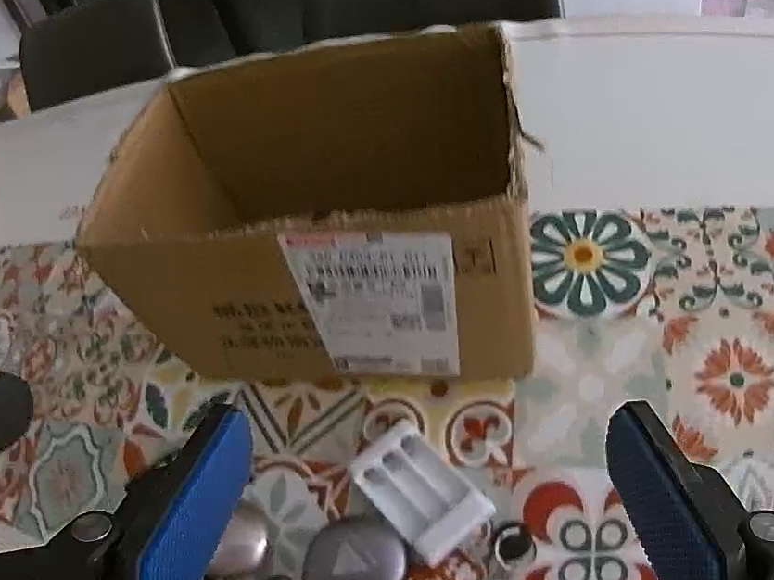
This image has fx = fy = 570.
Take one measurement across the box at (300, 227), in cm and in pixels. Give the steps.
Real span ≈ 20.4 cm
Edges: (288, 53), (312, 379)
Span in pixels = √((312 − 288)² + (379 − 53)²) = 327 px
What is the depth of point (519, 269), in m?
0.249
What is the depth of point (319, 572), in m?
0.258
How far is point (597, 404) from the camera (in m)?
0.318
